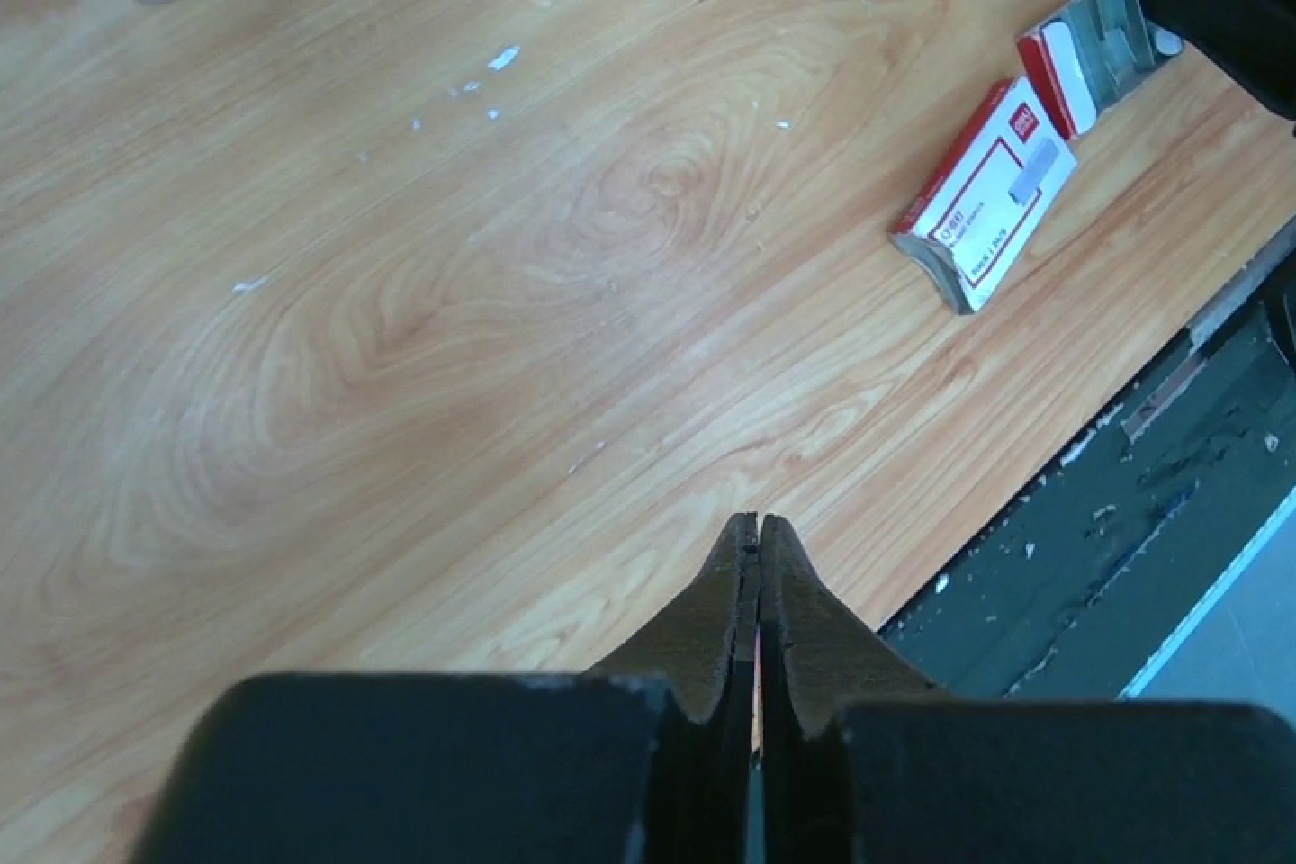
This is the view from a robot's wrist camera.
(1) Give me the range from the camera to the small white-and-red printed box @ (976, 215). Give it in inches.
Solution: Around 9.9 inches.
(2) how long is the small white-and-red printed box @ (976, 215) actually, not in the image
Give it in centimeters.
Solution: Around 6.7 centimeters.
